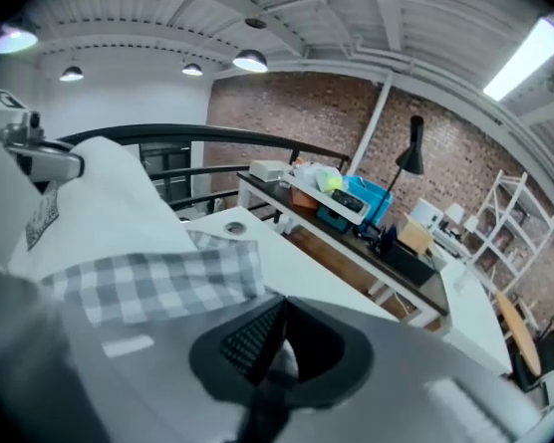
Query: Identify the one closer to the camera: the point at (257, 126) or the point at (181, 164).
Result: The point at (257, 126), I think.
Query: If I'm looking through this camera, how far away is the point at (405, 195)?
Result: Roughly 1.87 metres.
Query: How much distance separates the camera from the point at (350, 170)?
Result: It's 2.26 metres away.
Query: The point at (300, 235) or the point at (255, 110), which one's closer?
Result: The point at (300, 235), by the look of it.
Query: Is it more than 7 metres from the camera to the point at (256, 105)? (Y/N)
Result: N
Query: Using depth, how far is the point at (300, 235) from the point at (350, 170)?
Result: I'd say 1.45 metres.
